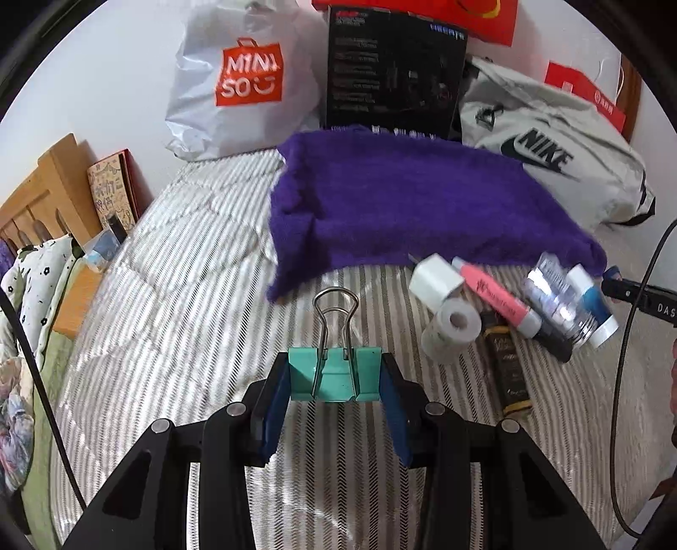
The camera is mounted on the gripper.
Pixel (361, 215) or pixel (417, 330): which one is farther away from the camera? Pixel (361, 215).
Of pixel (483, 382) and pixel (356, 127), is the latter farther from the camera? Yes.
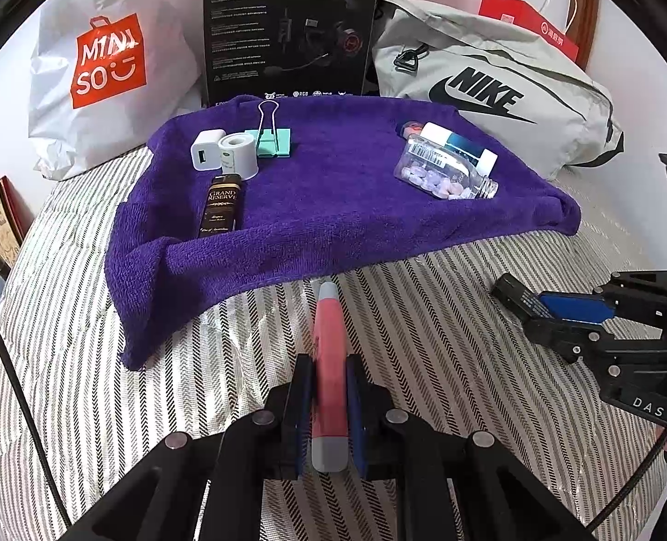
Pixel (392, 119) or pixel (425, 252): which one is farther away from the camera? Pixel (392, 119).
Of pixel (348, 238) and pixel (94, 195), is the latter farther from the camera? Yes.
